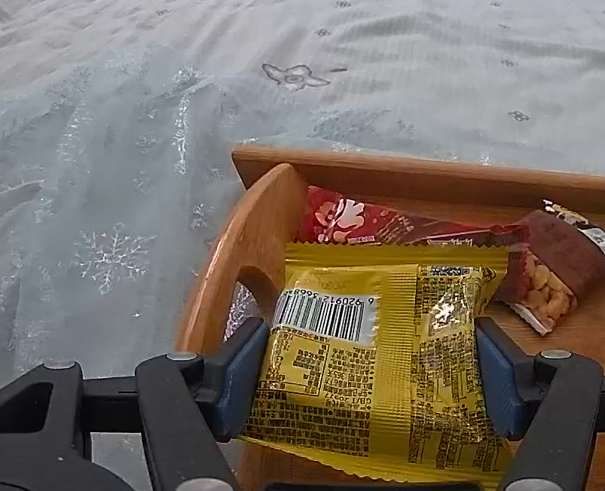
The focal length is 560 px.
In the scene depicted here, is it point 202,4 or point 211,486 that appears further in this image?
point 202,4

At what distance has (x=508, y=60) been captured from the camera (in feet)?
1.369

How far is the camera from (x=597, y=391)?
0.083 m

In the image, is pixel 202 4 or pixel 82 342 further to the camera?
pixel 202 4

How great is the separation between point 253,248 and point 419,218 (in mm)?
72

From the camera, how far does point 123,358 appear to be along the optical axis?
200 millimetres

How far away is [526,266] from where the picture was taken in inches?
8.89

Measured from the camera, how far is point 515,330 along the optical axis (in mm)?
213

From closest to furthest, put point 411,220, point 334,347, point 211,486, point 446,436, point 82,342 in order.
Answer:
point 211,486, point 446,436, point 334,347, point 82,342, point 411,220

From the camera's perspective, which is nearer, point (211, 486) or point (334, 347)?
point (211, 486)

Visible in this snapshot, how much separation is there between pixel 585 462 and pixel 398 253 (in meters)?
0.112

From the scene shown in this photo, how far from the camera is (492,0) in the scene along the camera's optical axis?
1.801ft

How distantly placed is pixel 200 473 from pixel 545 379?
0.065m

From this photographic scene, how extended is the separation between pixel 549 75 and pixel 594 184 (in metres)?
0.185

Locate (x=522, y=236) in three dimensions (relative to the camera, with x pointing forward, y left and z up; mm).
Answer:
(229, -94, 3)

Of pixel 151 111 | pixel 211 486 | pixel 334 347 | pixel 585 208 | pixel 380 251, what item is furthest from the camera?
pixel 151 111

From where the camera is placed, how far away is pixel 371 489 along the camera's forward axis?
0.209 feet

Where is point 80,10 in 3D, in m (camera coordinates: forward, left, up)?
(0.483, 0.221, 0.219)

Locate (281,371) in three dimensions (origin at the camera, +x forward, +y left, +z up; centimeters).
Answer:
(14.0, 0.6, -3.2)

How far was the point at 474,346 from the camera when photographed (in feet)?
0.448

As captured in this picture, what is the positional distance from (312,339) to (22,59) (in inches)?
15.17

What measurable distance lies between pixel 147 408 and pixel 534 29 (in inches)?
20.63

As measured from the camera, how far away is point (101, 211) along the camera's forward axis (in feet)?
0.809
